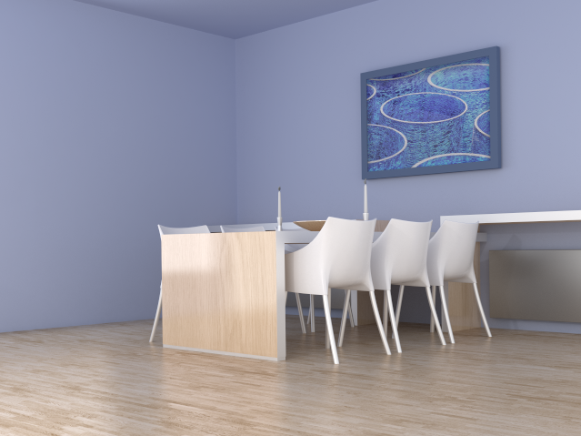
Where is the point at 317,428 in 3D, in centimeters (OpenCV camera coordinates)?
(9, 73, 278)

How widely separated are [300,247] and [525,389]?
124 inches

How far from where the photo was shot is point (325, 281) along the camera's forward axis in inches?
174

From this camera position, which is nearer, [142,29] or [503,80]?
[503,80]

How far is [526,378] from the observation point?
382 cm

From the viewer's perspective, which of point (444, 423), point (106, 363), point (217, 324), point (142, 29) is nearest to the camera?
point (444, 423)

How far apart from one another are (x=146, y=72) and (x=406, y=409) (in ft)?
16.1

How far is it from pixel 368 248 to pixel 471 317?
180 cm

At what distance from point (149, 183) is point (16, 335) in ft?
6.36

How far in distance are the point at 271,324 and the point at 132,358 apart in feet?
2.77

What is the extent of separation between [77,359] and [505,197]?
132 inches

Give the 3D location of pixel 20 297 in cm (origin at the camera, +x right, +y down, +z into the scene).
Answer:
(-212, 62, 621)

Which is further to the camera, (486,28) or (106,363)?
(486,28)

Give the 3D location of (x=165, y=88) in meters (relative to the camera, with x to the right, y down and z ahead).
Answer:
(-1.14, -1.18, 7.38)

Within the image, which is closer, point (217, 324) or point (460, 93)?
point (217, 324)

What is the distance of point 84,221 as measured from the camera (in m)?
6.67

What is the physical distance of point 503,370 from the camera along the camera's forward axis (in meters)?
4.04

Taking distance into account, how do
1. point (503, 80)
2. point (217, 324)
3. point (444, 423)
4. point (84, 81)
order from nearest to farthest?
1. point (444, 423)
2. point (217, 324)
3. point (503, 80)
4. point (84, 81)

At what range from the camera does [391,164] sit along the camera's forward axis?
6.70m

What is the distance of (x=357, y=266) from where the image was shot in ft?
15.0

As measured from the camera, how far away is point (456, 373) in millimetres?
3960

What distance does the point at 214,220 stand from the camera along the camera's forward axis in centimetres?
777

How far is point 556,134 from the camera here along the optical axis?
230 inches
